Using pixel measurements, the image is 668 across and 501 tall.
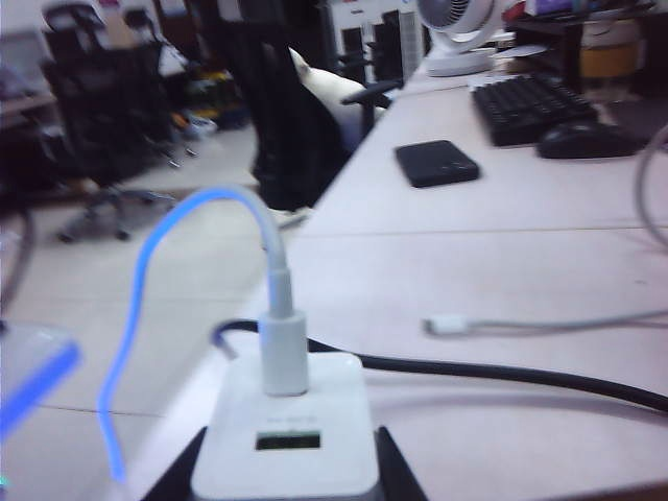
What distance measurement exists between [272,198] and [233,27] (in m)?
0.615

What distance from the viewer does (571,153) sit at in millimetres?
569

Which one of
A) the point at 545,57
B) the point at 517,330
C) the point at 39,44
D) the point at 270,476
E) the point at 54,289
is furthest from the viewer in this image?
the point at 39,44

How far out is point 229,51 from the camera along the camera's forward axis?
1.668m

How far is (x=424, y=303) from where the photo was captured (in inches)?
13.23

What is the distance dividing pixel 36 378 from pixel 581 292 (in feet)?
1.243

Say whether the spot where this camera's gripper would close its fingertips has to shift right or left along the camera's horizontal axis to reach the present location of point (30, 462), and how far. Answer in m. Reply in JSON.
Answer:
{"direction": "left", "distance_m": 0.814}

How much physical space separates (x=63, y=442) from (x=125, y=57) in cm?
256.0

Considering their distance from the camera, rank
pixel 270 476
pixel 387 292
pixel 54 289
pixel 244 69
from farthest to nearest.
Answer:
1. pixel 54 289
2. pixel 244 69
3. pixel 387 292
4. pixel 270 476

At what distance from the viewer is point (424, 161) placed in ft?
1.990

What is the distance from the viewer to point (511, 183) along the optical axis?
52.7cm

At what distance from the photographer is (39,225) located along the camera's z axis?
3.043m

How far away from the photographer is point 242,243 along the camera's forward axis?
235.8 centimetres

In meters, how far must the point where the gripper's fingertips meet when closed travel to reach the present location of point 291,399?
0.007

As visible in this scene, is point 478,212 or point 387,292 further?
point 478,212

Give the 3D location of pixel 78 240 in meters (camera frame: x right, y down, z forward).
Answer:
(-1.479, -0.048, 2.702)

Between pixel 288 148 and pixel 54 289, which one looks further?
pixel 54 289

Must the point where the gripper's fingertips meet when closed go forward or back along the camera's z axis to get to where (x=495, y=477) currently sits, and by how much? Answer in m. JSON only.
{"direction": "forward", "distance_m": 0.111}

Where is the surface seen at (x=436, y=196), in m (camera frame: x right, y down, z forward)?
(0.106, -0.058, 0.522)

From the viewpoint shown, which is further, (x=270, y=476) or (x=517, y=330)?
(x=517, y=330)

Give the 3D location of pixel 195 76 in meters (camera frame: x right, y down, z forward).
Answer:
(-1.485, -1.772, 4.905)

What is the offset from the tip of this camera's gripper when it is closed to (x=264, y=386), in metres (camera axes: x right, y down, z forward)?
(-0.007, -0.008, 0.005)

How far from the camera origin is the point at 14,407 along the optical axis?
314 millimetres

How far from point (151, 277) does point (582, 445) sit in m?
2.169

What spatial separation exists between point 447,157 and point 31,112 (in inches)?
138.65

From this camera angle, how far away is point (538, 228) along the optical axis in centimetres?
41.8

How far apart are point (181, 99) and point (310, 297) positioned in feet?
16.229
